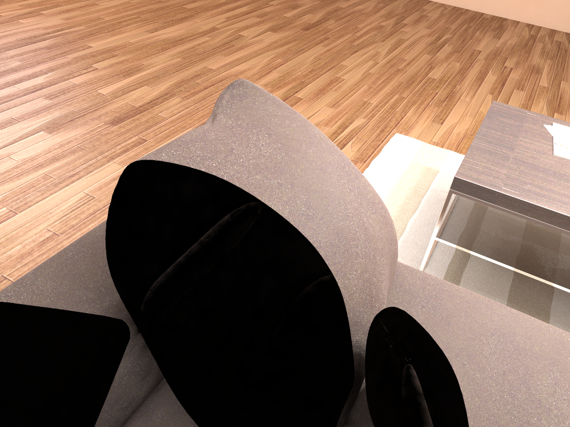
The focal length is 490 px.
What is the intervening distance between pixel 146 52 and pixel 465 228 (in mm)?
2948

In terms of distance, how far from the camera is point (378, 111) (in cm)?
350

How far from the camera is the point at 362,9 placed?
569 centimetres

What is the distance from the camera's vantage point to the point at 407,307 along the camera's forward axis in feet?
4.02

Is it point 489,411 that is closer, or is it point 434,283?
point 489,411

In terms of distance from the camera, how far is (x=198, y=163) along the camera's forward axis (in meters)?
0.88

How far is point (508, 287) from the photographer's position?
2.16 m

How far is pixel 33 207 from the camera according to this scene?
2253 millimetres

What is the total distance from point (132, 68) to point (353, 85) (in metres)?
1.67

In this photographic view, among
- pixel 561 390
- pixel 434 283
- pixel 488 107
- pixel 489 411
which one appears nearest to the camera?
pixel 489 411

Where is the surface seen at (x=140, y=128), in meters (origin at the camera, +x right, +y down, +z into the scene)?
(-0.86, -0.51, 2.94)

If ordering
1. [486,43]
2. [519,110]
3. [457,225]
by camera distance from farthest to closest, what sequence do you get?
[486,43], [519,110], [457,225]

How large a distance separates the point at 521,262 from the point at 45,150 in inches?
93.0

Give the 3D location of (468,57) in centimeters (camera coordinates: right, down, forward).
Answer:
(175, -149, 471)

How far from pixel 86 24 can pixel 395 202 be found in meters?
3.26

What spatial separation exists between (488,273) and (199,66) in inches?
103

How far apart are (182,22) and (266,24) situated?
811 mm

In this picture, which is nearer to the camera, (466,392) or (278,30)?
(466,392)

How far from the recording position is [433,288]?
51.6 inches

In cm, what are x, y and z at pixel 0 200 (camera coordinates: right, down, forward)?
(-131, -6, 226)

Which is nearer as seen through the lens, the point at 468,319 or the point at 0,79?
the point at 468,319

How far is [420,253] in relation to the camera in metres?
2.28

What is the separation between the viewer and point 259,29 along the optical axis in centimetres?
470
